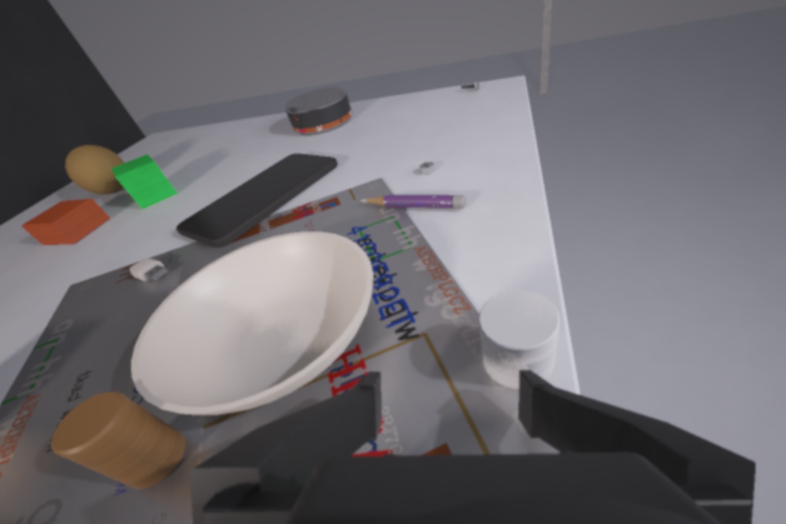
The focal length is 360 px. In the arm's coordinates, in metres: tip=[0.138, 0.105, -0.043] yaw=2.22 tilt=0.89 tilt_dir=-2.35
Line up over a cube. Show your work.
Cube: pixel (144, 180)
Where the gripper would land if lowered vertically: (455, 417)
Offset right in the image: about -0.318 m
Offset up in the image: about 0.292 m
Image right, in the arm's axes = (cos(yaw), sin(yaw)) = (cos(2.22), sin(2.22)) = (-0.605, 0.797)
Image up, in the arm's axes = (-sin(yaw), cos(yaw)) = (-0.797, -0.605)
Move = offset right * image right + offset up * image up = -0.318 * (-0.605, 0.797) + 0.292 * (-0.797, -0.605) = (-0.040, -0.430) m
Goal = tip + move = (0.138, 0.105) + (-0.040, -0.430) = (0.098, -0.325) m
Distance to move = sqrt((-0.040)^2 + (-0.430)^2) = 0.432 m
Lined up before moving (within 0.02 m)? 0.432 >= 0.02, so no
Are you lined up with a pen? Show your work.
Pen: pixel (419, 201)
Where the gripper would land if lowered vertically: (455, 417)
Offset right in the image: about -0.016 m
Offset up in the image: about 0.181 m
Image right, in the arm's axes = (cos(yaw), sin(yaw)) = (cos(2.22), sin(2.22)) = (-0.605, 0.797)
Image up, in the arm's axes = (-sin(yaw), cos(yaw)) = (-0.797, -0.605)
Move = offset right * image right + offset up * image up = -0.016 * (-0.605, 0.797) + 0.181 * (-0.797, -0.605) = (-0.135, -0.122) m
Goal = tip + move = (0.138, 0.105) + (-0.135, -0.122) = (0.003, -0.017) m
Distance to move = sqrt((-0.135)^2 + (-0.122)^2) = 0.182 m
Lined up (within 0.02 m)? 0.182 >= 0.02, so no
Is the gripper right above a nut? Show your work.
Nut: pixel (427, 168)
Where the gripper would land if lowered vertically: (455, 417)
Offset right in the image: about -0.009 m
Offset up in the image: about 0.244 m
Image right, in the arm's axes = (cos(yaw), sin(yaw)) = (cos(2.22), sin(2.22)) = (-0.605, 0.797)
Image up, in the arm's axes = (-sin(yaw), cos(yaw)) = (-0.797, -0.605)
Move = offset right * image right + offset up * image up = -0.009 * (-0.605, 0.797) + 0.244 * (-0.797, -0.605) = (-0.189, -0.155) m
Goal = tip + move = (0.138, 0.105) + (-0.189, -0.155) = (-0.051, -0.050) m
Distance to move = sqrt((-0.189)^2 + (-0.155)^2) = 0.244 m
Lined up (within 0.02 m)? 0.244 >= 0.02, so no
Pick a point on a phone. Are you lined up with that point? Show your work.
Phone: pixel (255, 199)
Where the gripper would land if lowered vertically: (455, 417)
Offset right in the image: about -0.176 m
Offset up in the image: about 0.235 m
Image right, in the arm's axes = (cos(yaw), sin(yaw)) = (cos(2.22), sin(2.22)) = (-0.605, 0.797)
Image up, in the arm's axes = (-sin(yaw), cos(yaw)) = (-0.797, -0.605)
Move = offset right * image right + offset up * image up = -0.176 * (-0.605, 0.797) + 0.235 * (-0.797, -0.605) = (-0.081, -0.282) m
Goal = tip + move = (0.138, 0.105) + (-0.081, -0.282) = (0.057, -0.177) m
Distance to move = sqrt((-0.081)^2 + (-0.282)^2) = 0.293 m
Lined up (within 0.02 m)? 0.293 >= 0.02, so no
